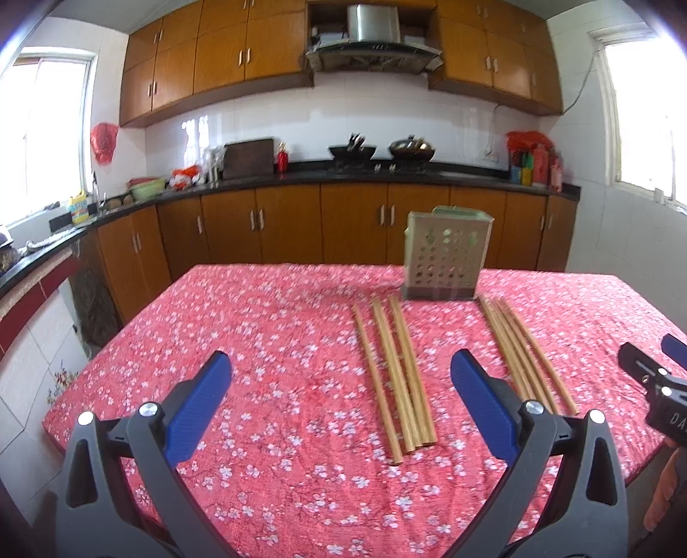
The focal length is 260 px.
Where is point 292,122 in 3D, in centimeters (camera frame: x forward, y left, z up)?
(169.8, 37.7, 118.1)

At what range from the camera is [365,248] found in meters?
1.542

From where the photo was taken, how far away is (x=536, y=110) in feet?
4.577

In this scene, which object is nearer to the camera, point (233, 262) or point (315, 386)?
point (315, 386)

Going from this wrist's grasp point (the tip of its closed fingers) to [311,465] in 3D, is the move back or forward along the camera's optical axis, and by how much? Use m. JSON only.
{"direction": "forward", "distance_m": 0.045}

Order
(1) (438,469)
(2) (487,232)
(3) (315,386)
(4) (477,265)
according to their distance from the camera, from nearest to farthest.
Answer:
(1) (438,469) → (3) (315,386) → (2) (487,232) → (4) (477,265)

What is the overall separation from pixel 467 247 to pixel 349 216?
114.1 centimetres

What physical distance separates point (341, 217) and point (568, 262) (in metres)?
1.811

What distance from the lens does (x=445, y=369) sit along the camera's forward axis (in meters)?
0.271

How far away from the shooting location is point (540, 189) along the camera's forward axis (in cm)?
135.9

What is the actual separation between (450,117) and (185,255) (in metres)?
2.199

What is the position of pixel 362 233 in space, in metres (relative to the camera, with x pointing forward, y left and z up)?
(1.500, -0.112, 0.271)

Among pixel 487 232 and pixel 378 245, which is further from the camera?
pixel 378 245

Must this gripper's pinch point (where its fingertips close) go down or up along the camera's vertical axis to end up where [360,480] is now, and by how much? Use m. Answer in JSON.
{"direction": "down", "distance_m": 0.121}

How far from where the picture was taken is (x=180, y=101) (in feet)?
4.255

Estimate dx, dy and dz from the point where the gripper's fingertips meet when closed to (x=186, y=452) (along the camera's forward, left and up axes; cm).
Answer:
(-7.0, 5.0, -2.0)

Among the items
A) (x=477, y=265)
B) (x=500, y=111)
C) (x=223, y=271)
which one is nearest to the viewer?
(x=477, y=265)

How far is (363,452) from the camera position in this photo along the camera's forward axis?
0.612 ft

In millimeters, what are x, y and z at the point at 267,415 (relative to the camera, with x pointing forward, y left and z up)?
(221, 71, -129)

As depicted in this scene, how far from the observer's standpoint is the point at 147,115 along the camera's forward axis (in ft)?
4.324

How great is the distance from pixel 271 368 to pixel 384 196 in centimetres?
129.9

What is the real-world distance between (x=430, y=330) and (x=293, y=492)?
0.263 meters

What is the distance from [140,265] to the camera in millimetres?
1277

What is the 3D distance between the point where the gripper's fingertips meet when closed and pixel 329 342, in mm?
201

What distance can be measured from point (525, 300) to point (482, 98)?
2.023 m

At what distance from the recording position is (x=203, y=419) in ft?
0.253

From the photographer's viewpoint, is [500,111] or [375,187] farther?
[500,111]
